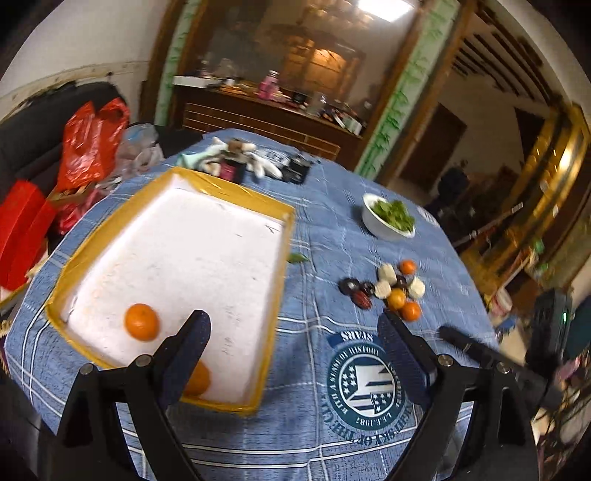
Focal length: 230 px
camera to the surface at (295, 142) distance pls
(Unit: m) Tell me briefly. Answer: It's about 1.19 m away.
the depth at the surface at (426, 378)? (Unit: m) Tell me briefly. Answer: It's 0.06 m away.
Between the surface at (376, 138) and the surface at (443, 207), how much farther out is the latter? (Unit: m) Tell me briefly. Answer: I'd say 1.53 m.
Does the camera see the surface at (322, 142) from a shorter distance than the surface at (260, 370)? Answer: nope
